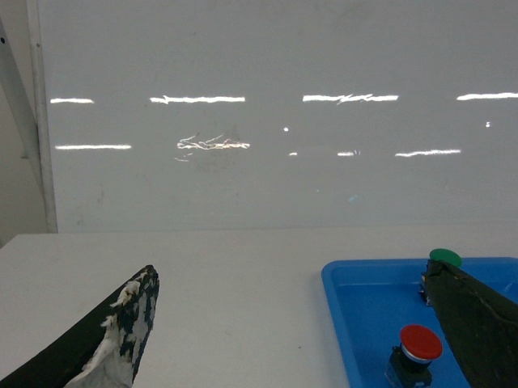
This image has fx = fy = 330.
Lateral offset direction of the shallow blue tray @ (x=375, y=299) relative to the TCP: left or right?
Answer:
Right.
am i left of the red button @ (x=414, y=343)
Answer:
Yes.
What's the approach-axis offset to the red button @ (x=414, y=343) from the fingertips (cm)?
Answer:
Roughly 12.5cm.
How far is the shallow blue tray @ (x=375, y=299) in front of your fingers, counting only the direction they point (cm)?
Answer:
Roughly 24.8cm.
